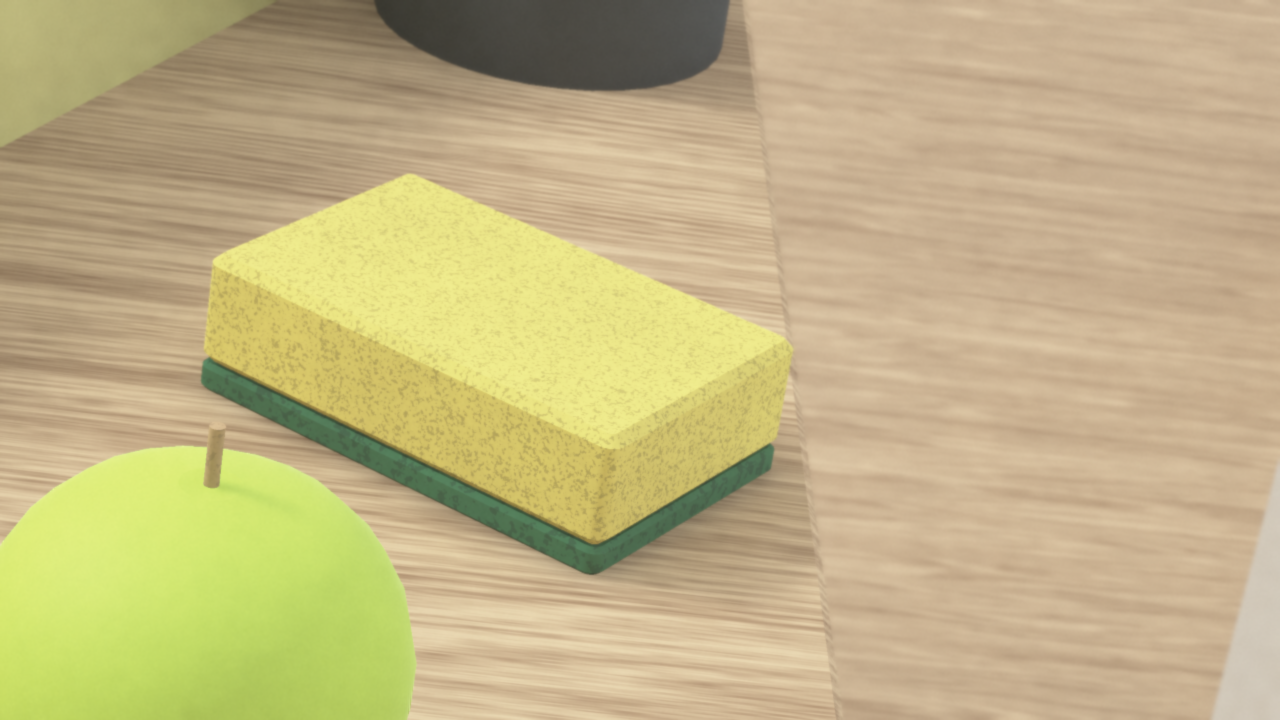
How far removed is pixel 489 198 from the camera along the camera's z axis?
0.805 meters

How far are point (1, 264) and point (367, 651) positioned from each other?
22.7 centimetres

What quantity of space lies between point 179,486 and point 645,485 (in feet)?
0.462

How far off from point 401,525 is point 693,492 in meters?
0.057

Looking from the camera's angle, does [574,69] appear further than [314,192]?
Yes

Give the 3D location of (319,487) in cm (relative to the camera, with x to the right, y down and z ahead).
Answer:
(-5.0, 2.0, 56.1)

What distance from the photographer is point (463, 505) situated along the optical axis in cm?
67.7

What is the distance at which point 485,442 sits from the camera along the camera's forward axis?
669 millimetres

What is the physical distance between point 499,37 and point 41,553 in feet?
1.123

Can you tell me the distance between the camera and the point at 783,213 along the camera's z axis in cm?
261.1

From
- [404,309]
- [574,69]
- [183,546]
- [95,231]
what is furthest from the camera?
[574,69]

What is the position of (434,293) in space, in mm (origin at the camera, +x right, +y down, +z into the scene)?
(-39, -13, 693)

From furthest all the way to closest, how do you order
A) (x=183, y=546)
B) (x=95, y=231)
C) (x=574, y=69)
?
(x=574, y=69)
(x=95, y=231)
(x=183, y=546)

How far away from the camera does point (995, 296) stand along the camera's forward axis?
253.9 cm

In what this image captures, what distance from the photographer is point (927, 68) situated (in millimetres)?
2901

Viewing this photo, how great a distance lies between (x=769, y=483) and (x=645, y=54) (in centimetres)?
19.0

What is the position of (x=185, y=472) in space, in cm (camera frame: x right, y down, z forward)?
(-6.9, 1.7, 54.9)

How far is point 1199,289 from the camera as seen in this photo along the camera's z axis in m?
2.600

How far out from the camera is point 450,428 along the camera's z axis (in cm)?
67.3

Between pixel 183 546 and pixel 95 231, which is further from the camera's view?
pixel 95 231

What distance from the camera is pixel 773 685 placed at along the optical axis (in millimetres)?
641

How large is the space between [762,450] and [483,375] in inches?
2.66

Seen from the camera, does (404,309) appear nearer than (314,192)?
Yes
